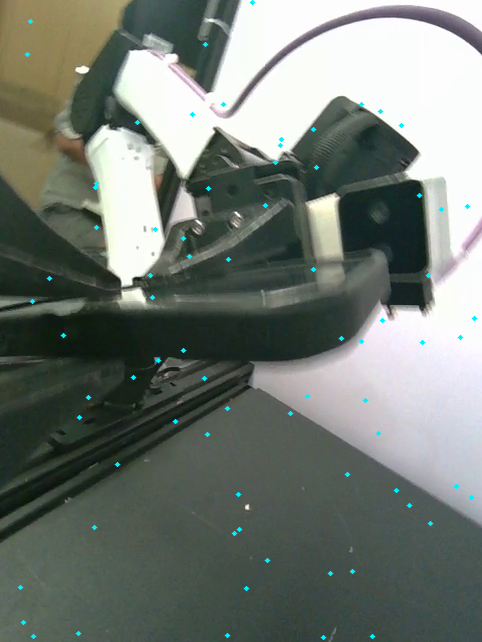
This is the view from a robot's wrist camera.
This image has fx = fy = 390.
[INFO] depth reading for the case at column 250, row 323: 6.8 cm
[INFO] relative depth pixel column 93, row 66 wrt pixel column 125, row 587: 14.0 cm
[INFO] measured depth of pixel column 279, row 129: 63.2 cm
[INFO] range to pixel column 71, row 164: 143.0 cm
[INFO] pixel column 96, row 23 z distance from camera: 328.5 cm
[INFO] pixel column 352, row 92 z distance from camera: 57.1 cm
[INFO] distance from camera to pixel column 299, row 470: 48.6 cm
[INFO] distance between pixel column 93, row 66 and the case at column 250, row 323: 46.9 cm
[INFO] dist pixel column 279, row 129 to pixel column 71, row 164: 108.0 cm
